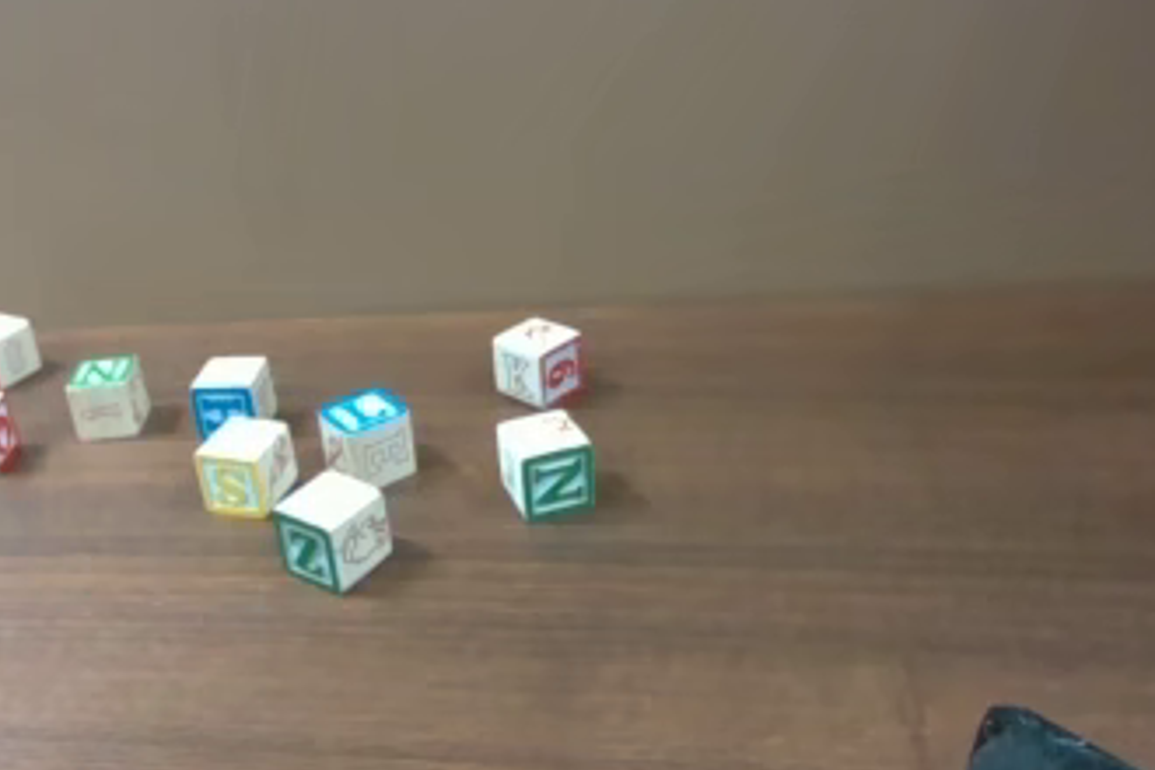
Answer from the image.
### width of the green-faced cube at (330,519) less than 0.06 metres? Answer in JSON.
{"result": true}

### Left or right: in which direction does the green-faced cube at (330,519) need to move to be horizontally centred, with the camera kept still? Answer in JSON.
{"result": "right"}

